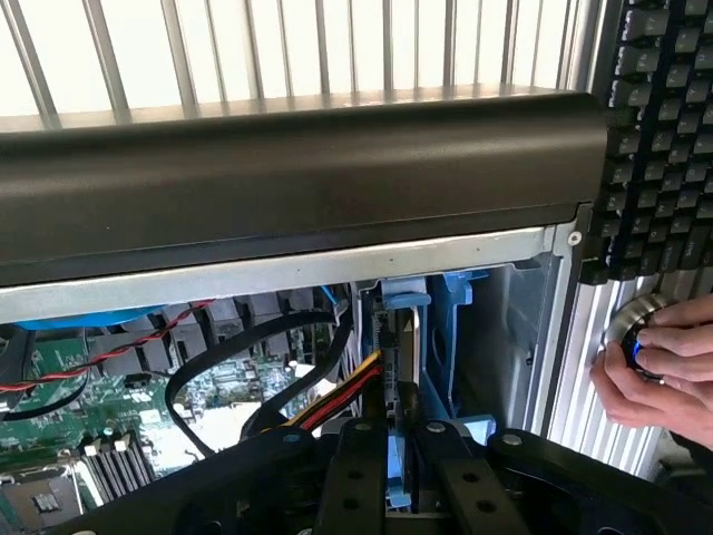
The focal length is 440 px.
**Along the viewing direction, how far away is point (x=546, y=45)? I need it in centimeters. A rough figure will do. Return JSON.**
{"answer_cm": 28}

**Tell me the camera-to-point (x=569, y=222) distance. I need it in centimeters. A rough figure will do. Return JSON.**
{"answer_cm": 14}

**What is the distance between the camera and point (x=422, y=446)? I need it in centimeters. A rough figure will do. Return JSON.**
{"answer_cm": 10}

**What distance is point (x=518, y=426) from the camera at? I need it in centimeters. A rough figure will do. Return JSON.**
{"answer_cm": 20}

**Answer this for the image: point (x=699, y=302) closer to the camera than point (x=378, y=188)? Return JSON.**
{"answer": false}

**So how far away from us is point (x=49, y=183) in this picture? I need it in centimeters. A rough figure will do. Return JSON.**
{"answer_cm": 11}

